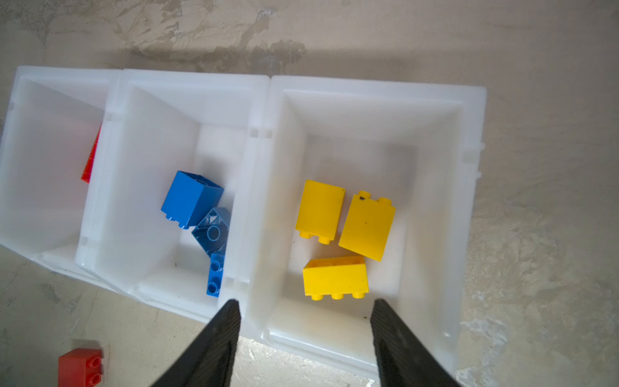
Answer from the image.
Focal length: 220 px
If this image had been mistakenly mirrored left-to-right, on which side of the yellow brick located at (336, 277) would the small blue plastic brick located at (194, 194) appear, right or left?
right
Picture this frame reflected across its horizontal center line. On which side of the blue lego located at (218, 257), left or right, does the yellow brick located at (336, 277) land?
right
